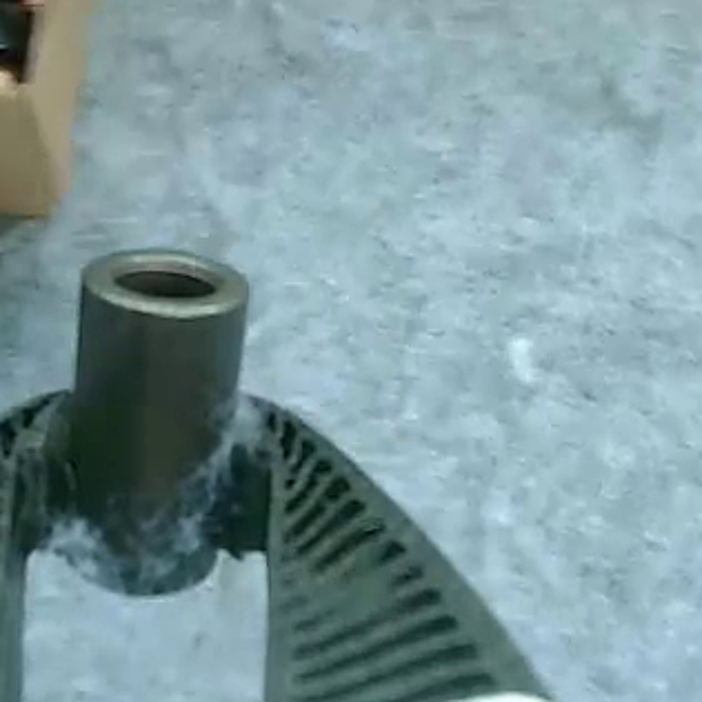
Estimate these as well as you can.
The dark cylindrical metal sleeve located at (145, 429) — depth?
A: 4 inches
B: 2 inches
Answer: A
